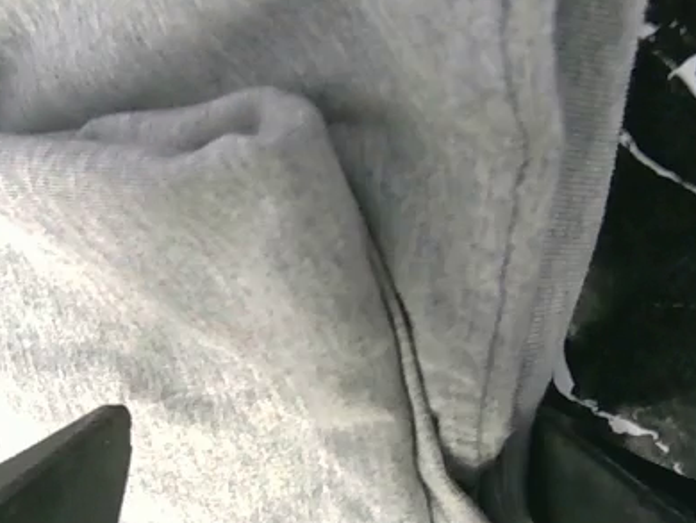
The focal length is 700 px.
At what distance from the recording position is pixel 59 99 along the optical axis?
14.2cm

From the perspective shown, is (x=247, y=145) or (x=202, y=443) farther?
(x=202, y=443)

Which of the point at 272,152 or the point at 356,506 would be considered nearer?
the point at 272,152

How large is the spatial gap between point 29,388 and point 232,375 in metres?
0.06

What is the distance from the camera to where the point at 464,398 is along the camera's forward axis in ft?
0.40

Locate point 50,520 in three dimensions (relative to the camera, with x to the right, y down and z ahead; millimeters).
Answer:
(-46, 40, 104)

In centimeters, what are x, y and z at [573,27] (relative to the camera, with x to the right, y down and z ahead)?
(3.1, -3.2, 10.0)

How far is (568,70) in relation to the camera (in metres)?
0.10

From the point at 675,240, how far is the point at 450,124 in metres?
0.04

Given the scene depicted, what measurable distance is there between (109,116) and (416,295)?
0.217 ft

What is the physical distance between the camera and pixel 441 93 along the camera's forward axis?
0.357 feet

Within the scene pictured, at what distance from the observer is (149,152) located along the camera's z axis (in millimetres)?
125

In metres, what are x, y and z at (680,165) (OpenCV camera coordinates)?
(0.054, -0.015, 0.116)

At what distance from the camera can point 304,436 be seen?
145mm

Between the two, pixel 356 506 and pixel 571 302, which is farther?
pixel 356 506

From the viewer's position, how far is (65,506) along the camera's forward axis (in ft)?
0.36

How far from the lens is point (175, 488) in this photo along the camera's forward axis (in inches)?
6.58

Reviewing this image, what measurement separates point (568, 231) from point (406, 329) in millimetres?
33

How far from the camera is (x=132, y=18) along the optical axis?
0.419 feet

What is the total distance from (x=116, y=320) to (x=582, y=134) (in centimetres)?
10.1

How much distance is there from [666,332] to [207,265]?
0.09 metres
